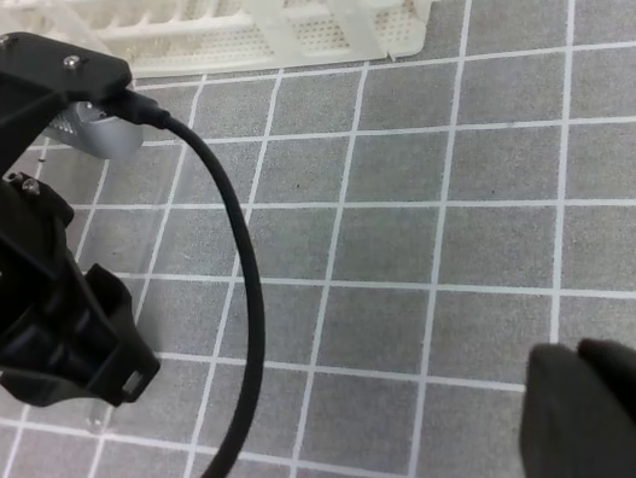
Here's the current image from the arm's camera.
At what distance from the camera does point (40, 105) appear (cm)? 25.7 cm.
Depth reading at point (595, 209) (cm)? 29.7 cm.
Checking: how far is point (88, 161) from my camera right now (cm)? 40.8 cm.
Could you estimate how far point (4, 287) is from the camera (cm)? 25.1 cm.
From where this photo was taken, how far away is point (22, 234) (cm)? 25.3 cm.
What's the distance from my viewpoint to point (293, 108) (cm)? 37.4 cm.
